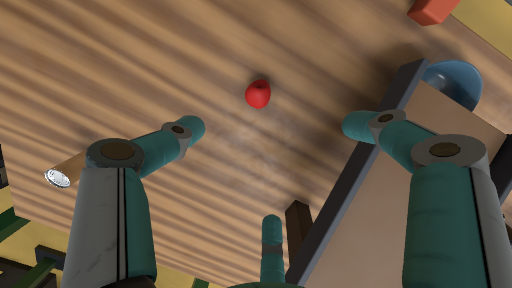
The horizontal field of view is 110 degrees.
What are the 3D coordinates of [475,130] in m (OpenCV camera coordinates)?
(0.288, -0.018, 0.238)

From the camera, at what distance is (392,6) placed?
0.260m

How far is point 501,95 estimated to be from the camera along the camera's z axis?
30.2 centimetres

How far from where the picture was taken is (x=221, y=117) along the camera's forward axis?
0.356m

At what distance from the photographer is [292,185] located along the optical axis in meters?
0.420

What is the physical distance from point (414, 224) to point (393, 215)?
0.766ft

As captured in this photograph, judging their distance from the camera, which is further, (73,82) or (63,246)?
(63,246)

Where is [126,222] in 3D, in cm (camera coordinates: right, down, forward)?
(-4.4, 2.7, 6.2)

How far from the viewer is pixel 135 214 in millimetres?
66

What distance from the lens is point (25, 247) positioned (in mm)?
2225

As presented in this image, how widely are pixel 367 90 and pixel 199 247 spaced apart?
60.1 centimetres

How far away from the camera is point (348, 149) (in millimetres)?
368

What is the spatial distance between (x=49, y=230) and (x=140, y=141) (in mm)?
3118

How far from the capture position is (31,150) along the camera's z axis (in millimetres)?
429

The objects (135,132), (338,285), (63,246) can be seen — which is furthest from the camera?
(63,246)

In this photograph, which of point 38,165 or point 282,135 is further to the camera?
point 38,165

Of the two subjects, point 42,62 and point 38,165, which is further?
point 38,165

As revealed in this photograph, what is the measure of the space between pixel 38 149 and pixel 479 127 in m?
0.828

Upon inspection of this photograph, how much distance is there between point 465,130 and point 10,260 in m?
4.400

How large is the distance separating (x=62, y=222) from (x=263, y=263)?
718mm

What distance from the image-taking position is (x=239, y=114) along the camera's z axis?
1.150 ft

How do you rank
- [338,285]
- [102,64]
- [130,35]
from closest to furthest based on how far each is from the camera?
[338,285] < [130,35] < [102,64]

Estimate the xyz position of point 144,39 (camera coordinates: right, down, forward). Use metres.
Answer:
(-0.186, -0.175, 0.303)
